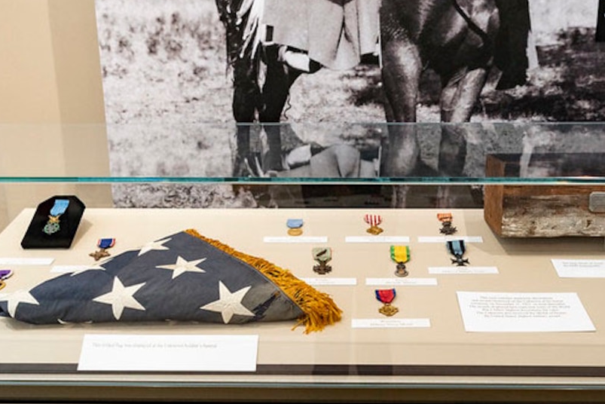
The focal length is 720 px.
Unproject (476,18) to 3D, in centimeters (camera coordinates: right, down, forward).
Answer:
(52, -55, 213)

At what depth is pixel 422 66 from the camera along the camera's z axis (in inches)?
86.0

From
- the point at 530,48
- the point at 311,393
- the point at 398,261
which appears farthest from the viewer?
the point at 530,48

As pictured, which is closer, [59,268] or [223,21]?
[59,268]

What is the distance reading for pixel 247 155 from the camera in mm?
1443

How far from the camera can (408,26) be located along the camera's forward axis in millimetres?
2151

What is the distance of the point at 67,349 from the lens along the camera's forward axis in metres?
1.37

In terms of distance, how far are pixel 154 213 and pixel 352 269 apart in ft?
1.84

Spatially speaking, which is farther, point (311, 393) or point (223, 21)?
point (223, 21)

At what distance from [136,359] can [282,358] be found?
0.87 feet

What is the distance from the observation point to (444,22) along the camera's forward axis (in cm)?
214

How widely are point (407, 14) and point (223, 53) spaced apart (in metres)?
0.57

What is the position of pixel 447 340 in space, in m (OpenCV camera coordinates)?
(0.27, 0.25, 1.30)

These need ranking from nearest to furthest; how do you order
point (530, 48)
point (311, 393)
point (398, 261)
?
point (311, 393) → point (398, 261) → point (530, 48)

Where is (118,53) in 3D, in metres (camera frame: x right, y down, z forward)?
(-0.56, -0.45, 2.24)

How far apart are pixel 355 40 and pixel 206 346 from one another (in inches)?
46.4

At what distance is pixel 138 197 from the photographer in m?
1.78

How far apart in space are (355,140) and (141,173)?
0.47 metres

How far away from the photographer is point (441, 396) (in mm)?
1275

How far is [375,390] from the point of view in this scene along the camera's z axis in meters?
1.28

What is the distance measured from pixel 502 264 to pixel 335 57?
0.96 meters

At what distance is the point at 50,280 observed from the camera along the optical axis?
57.0 inches

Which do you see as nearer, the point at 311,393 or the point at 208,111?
the point at 311,393
